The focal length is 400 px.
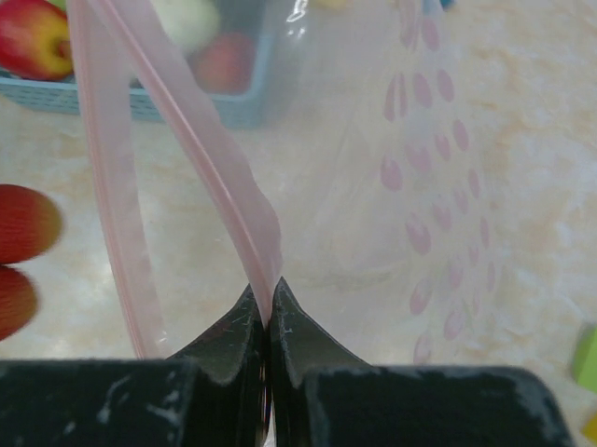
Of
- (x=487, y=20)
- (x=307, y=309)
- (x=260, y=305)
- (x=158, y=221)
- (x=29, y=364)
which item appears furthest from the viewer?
(x=487, y=20)

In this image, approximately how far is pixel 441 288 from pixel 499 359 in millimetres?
82

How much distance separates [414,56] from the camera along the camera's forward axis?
0.43 metres

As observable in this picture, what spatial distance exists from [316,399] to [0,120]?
0.54m

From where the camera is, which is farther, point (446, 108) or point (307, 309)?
point (446, 108)

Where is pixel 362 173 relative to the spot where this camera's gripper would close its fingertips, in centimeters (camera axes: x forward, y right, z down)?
(26.1, 7.5, -7.2)

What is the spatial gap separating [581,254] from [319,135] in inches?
10.82

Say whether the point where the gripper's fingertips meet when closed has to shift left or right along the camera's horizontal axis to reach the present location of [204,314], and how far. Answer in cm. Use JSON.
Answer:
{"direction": "left", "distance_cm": 8.1}

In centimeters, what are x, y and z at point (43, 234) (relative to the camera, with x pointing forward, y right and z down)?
(17.1, -11.2, 0.5)

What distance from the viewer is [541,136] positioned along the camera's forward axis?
0.41 meters

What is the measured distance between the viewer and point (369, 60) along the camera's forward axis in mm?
429

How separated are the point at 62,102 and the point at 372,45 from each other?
32.6 cm

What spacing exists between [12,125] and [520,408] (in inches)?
21.24

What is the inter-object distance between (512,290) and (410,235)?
10.6 centimetres

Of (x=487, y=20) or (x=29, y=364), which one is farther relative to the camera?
(x=487, y=20)

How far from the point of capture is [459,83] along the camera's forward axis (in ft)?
1.39

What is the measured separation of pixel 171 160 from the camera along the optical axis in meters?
0.42

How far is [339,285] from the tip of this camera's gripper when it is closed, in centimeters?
24.4

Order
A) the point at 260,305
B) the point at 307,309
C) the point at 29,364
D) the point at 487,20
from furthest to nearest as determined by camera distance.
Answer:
the point at 487,20
the point at 307,309
the point at 260,305
the point at 29,364

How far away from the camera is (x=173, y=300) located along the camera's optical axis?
1.294ft

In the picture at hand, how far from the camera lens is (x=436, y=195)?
0.40m

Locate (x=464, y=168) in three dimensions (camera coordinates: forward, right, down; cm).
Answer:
(40.8, 16.4, -5.5)

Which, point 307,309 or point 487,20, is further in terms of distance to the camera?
point 487,20

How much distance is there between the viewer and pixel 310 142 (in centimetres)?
41.7

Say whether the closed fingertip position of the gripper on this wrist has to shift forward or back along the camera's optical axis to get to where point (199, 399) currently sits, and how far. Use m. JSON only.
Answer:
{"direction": "back", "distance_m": 0.111}

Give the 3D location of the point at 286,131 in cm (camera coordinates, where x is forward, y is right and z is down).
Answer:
(42.0, -1.3, -9.5)

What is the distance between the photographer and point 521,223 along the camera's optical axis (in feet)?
1.30
